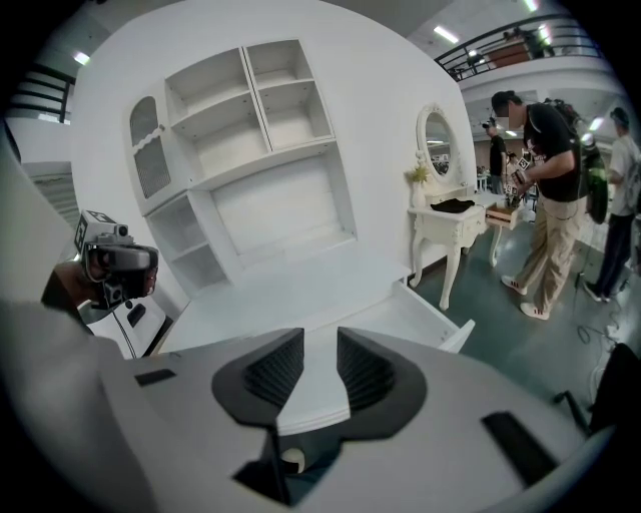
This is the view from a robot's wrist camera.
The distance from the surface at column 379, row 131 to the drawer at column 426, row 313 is 42.9 in.
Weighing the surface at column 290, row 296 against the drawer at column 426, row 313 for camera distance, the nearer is the drawer at column 426, row 313.
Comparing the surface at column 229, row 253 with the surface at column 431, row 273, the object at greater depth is the surface at column 431, row 273.
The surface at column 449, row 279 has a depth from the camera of 35.3 in.
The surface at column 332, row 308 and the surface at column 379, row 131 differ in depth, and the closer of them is the surface at column 332, row 308.
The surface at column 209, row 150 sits 24.8 in from the camera.
